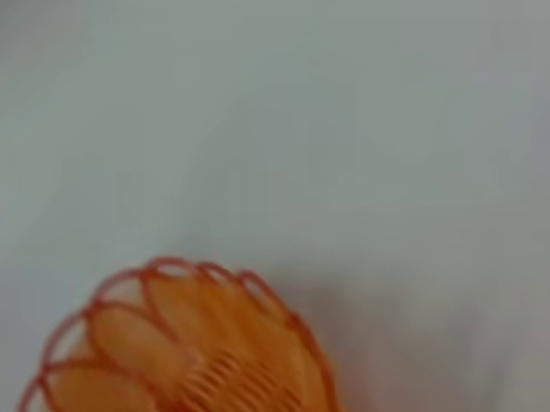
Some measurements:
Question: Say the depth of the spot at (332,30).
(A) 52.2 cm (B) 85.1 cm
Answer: (A) 52.2 cm

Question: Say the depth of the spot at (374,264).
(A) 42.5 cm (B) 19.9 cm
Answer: (A) 42.5 cm

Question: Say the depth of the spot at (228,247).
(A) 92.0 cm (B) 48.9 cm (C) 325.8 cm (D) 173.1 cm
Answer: (B) 48.9 cm

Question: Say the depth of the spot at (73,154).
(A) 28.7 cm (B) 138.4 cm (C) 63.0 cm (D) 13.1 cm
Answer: (C) 63.0 cm

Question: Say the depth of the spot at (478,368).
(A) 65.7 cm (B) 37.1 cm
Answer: (B) 37.1 cm

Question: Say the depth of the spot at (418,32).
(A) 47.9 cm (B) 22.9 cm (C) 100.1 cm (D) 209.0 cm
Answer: (A) 47.9 cm

